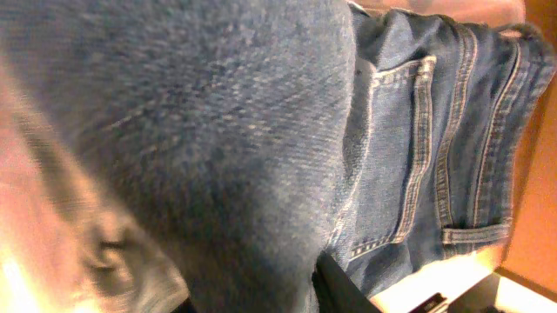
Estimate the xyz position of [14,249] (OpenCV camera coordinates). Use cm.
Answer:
(-11.2, 3.9, 11.8)

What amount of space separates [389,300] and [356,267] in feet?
1.147

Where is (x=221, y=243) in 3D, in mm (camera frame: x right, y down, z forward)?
(-16, 24, 78)

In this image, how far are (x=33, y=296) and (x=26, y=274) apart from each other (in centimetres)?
1.3

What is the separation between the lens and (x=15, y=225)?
0.116 metres

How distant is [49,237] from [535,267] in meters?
1.070

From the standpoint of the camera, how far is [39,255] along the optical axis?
0.124 metres

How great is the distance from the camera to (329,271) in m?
0.074

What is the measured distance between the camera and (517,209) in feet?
2.570

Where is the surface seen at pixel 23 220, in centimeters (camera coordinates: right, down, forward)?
(-10.8, 2.7, 11.8)

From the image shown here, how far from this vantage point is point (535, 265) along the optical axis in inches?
30.37

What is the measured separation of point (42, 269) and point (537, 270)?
3.512 feet

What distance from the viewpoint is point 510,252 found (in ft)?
2.676

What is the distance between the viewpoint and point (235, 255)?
0.078m

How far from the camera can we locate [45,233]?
123mm

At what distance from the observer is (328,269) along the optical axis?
75 millimetres
